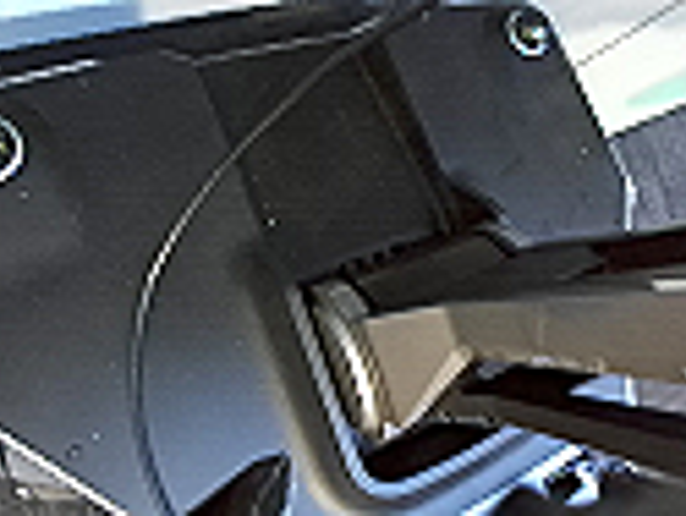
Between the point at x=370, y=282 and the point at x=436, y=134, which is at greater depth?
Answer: point at x=436, y=134
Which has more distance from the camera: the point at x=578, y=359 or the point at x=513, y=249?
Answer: point at x=513, y=249
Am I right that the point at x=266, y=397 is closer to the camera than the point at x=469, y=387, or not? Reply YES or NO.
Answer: NO
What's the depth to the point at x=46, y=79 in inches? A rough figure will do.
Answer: 16
